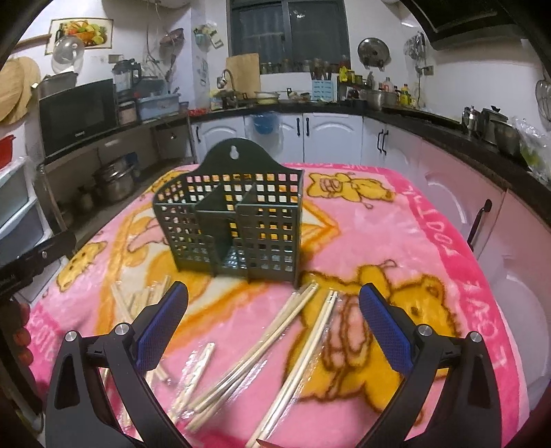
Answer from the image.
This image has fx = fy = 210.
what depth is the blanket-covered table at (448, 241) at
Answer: 28.0 cm, roughly.
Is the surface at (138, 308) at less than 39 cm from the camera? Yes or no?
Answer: Yes.
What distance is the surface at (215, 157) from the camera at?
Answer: Roughly 26.0 cm from the viewpoint.
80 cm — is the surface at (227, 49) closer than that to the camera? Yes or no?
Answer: No.
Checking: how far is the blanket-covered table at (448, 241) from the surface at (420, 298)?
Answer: Roughly 16.0 cm in a straight line.
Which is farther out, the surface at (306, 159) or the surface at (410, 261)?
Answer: The surface at (306, 159).
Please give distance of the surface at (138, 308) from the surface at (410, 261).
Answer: They're about 38.6 cm apart.
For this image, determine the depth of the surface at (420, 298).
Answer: Close to 20.5 cm.
